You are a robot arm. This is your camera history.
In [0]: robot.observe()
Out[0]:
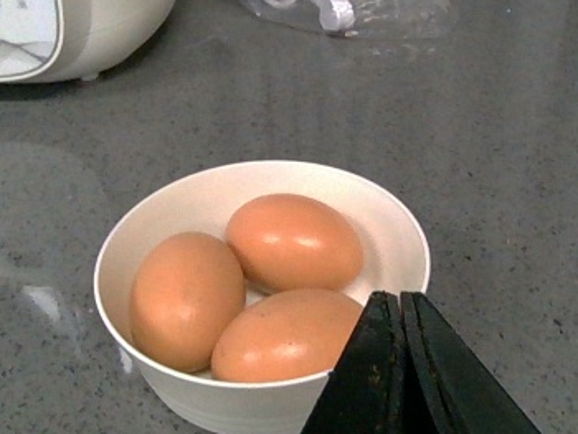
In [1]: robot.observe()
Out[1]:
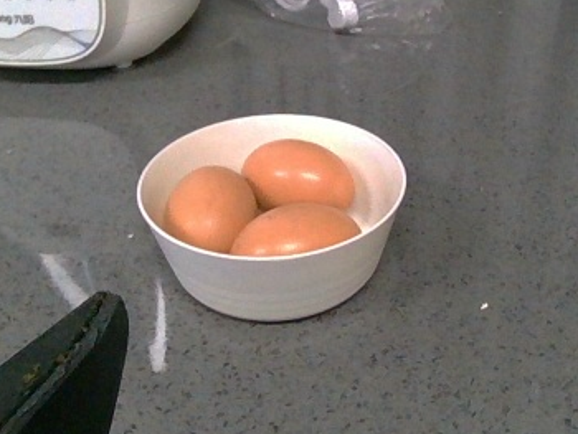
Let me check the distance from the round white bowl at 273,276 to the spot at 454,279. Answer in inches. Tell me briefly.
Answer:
Straight line: 3.7 in.
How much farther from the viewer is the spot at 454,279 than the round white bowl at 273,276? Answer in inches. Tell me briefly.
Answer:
Something like 1.9 in.
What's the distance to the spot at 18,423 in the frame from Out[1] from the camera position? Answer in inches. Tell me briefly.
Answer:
About 3.0 in.
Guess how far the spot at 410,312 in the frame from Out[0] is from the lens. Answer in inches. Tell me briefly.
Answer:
Looks like 3.6 in.
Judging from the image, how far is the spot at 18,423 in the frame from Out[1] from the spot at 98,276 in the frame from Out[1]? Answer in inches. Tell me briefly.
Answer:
Around 9.7 in.
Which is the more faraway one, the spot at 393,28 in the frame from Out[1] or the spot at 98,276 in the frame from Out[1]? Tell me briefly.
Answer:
Probably the spot at 393,28 in the frame from Out[1].
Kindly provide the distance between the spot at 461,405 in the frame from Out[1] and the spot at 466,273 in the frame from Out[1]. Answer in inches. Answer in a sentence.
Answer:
It comes to 3.0 in.
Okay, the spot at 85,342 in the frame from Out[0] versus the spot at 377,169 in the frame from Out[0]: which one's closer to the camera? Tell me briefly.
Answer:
the spot at 85,342 in the frame from Out[0]
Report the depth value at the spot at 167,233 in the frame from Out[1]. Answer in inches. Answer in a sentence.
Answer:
It's about 11.4 in away.
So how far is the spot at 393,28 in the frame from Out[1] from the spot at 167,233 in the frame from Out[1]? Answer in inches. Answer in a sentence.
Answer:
I get 14.3 in.
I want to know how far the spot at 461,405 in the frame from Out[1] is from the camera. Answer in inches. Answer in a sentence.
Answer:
That's 9.6 in.
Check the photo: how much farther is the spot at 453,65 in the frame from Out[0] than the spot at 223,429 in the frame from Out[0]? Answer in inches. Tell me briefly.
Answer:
Estimated 9.9 in.
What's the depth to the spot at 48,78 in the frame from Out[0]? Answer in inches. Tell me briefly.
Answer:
17.0 in or so.
